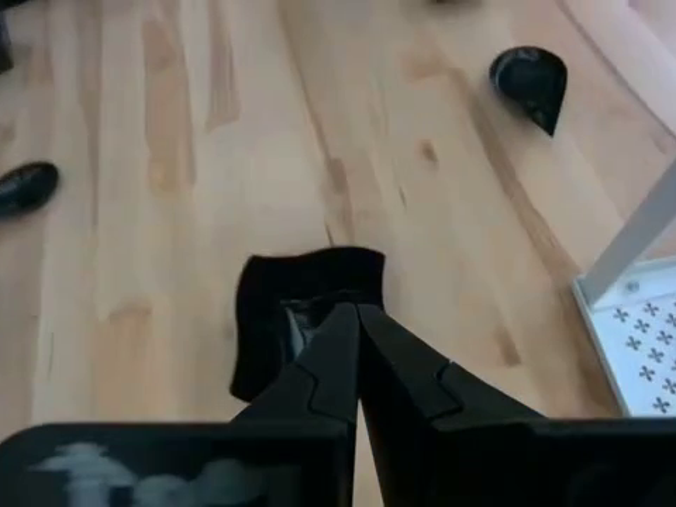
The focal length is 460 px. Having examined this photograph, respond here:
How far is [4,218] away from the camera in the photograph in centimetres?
37.5

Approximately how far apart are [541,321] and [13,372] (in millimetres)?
349

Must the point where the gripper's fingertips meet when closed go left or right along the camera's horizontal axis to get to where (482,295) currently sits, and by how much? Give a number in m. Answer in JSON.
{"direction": "right", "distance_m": 0.079}

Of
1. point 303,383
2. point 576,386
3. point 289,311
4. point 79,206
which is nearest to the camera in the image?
point 303,383

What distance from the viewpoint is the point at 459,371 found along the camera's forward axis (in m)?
0.07

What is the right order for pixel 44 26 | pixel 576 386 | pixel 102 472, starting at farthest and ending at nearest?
pixel 44 26, pixel 576 386, pixel 102 472

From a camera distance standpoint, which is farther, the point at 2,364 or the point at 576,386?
the point at 2,364

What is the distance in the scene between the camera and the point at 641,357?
245 mm

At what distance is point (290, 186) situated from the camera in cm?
33.6

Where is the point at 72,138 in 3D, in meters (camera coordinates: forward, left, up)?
(0.403, 0.239, 0.103)

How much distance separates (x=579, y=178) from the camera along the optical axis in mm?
298

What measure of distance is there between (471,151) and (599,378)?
0.533ft

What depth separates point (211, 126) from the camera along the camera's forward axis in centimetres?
37.7

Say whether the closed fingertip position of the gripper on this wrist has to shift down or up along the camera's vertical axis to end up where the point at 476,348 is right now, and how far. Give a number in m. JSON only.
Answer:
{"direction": "down", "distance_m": 0.036}

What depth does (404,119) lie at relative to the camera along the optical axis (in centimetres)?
34.4

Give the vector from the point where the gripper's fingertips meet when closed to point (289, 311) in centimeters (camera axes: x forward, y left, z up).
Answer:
(17.3, 3.7, -1.8)

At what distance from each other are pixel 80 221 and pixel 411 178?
0.856ft

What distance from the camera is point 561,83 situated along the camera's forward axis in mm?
311

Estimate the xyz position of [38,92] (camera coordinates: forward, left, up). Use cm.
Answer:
(44.1, 29.7, 16.0)

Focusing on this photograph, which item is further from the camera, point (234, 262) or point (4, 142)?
point (4, 142)

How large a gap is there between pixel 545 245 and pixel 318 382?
0.826ft

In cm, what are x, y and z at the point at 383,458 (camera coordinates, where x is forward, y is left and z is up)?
(8.1, -0.8, -3.6)

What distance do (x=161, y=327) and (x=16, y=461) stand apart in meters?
0.29

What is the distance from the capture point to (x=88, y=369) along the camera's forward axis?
30.3cm

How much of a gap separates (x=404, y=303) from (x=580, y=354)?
9.9 cm

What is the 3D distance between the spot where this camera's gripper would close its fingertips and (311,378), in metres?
0.04
